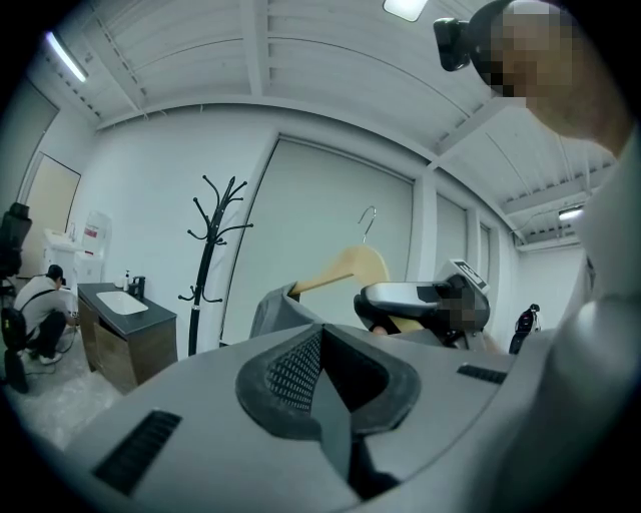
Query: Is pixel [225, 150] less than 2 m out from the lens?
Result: yes
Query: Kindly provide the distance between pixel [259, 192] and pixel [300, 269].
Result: 0.76 m
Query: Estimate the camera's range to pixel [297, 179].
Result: 1.28 m
